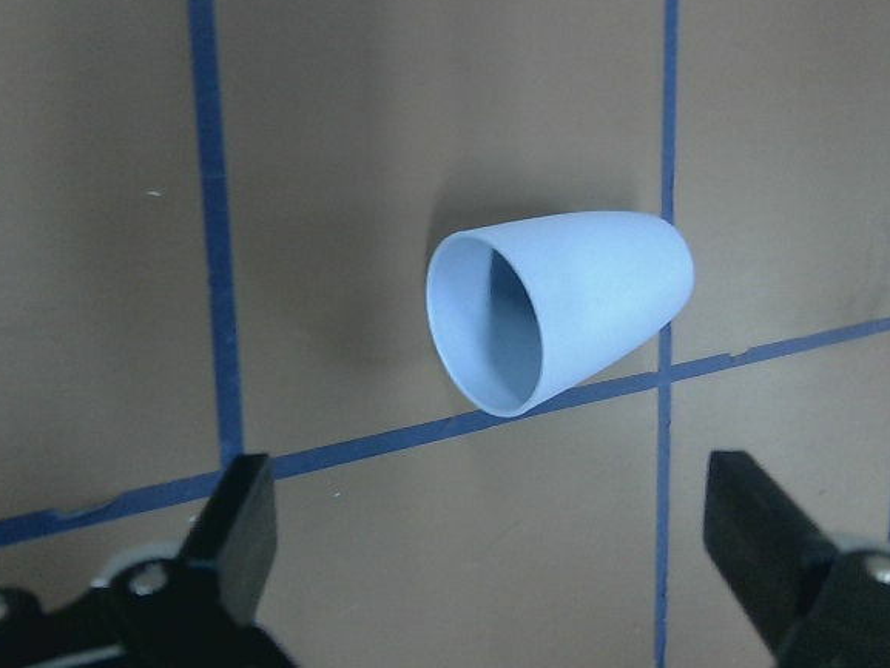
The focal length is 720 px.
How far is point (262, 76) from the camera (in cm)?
28.5
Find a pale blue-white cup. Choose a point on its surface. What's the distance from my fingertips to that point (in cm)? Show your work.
Where the fingertips would meet: at (488, 470), depth ≈ 15.9 cm
Pale blue-white cup: at (539, 301), depth ≈ 27.0 cm
Forward = object depth - fingertip depth = 27.0 - 15.9 = 11.1 cm
Right of the fingertips ≈ 2.7 cm
Down from the fingertips ≈ -3.6 cm
Distance = √(forward² + right² + down²) = √(11.1² + 2.7² + (-3.6)²) = 12.0 cm
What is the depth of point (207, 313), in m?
0.283
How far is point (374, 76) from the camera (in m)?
0.307
